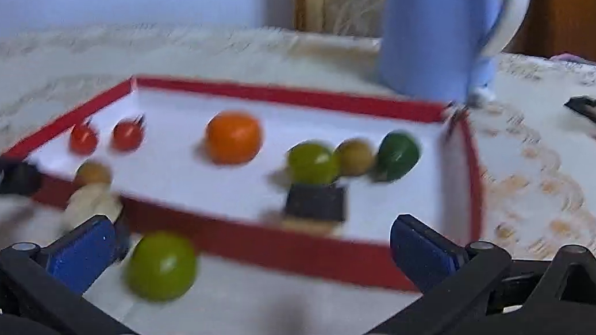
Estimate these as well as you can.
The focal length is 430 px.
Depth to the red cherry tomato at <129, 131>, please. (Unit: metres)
~0.344m.
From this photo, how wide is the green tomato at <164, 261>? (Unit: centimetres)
~3.3cm.
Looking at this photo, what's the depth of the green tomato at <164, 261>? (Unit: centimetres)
~19.5cm.
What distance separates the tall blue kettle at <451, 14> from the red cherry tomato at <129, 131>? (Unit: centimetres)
~34.1cm.
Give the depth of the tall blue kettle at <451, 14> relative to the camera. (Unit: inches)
~16.2in.
